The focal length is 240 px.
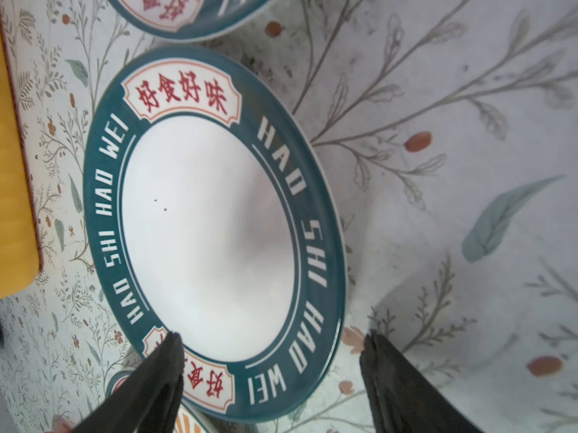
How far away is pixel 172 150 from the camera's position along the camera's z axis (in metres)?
0.128

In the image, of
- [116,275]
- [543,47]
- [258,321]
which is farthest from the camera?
[116,275]

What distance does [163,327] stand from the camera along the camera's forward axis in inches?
6.44

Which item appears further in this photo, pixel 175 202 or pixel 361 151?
pixel 175 202

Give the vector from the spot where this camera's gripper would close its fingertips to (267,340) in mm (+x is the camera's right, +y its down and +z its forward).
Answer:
(-5, 11, 30)

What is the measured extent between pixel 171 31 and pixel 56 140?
0.185m

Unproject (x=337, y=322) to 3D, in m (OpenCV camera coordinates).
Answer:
(0.018, 0.037, 0.092)

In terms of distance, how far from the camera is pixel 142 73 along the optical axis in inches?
4.45

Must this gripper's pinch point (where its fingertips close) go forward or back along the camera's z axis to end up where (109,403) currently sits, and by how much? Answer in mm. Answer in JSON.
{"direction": "back", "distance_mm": 35}

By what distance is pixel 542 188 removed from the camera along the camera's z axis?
0.074 metres

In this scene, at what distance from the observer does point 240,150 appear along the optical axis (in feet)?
0.357

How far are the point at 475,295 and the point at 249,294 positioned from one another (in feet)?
0.307

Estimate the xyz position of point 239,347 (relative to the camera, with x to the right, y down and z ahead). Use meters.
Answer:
(-0.028, 0.068, 0.135)

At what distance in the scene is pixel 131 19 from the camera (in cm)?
10.7

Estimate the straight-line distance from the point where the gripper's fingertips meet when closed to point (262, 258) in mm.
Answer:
37

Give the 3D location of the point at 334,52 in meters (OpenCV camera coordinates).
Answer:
(0.017, -0.057, 0.090)

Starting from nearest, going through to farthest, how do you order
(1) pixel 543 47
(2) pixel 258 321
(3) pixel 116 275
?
1. (1) pixel 543 47
2. (2) pixel 258 321
3. (3) pixel 116 275

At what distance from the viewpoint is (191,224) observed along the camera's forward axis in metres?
0.135

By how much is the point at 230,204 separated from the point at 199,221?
0.025 m

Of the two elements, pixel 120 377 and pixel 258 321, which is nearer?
pixel 258 321

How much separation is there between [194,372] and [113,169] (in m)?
0.130

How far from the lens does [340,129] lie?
0.094 metres

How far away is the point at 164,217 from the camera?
5.62 inches

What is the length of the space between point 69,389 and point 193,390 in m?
0.297

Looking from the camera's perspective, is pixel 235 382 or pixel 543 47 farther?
pixel 235 382

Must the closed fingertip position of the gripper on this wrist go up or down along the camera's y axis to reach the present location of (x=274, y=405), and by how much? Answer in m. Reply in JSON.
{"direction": "down", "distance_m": 0.035}
